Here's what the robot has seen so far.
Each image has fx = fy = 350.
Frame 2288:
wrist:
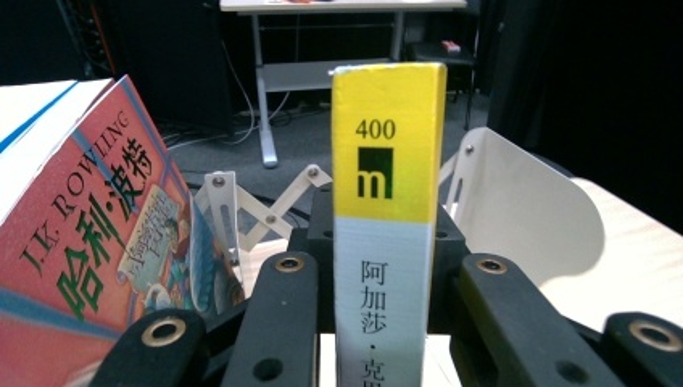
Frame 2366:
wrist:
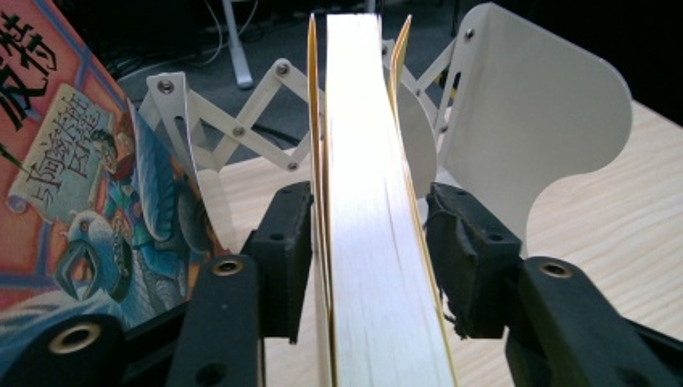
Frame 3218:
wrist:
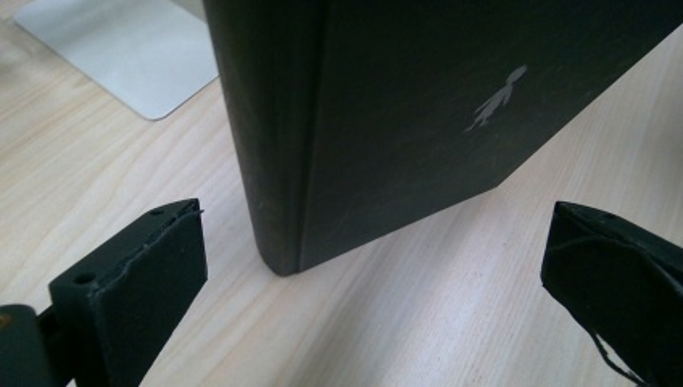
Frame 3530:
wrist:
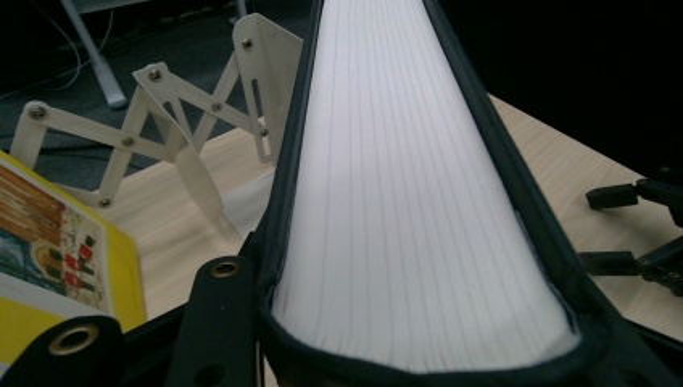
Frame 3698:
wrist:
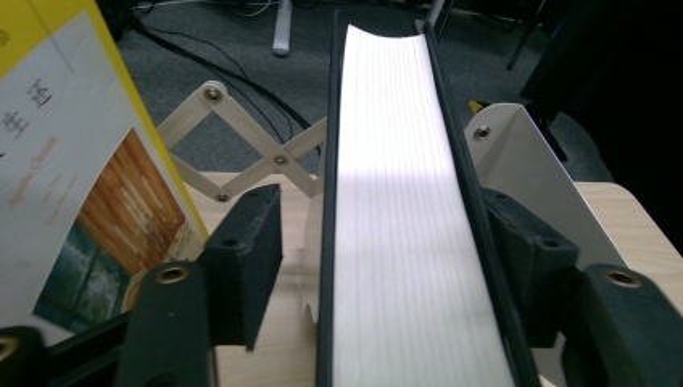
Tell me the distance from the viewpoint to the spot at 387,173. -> 101 mm.
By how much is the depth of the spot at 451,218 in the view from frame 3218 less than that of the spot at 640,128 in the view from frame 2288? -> 885 mm.
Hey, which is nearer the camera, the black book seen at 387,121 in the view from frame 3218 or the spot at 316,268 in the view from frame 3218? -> The black book seen at 387,121 in the view from frame 3218.
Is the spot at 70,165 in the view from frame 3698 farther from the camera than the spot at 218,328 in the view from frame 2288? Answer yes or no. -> Yes.
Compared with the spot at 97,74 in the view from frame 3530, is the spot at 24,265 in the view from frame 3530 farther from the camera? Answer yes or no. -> No.
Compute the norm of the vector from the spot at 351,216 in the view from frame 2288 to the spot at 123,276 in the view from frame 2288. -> 140 mm.
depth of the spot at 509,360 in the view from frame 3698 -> 70 mm.
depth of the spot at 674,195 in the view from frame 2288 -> 1023 mm.
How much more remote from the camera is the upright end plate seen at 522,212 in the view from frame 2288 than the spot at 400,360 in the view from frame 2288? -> 230 mm.
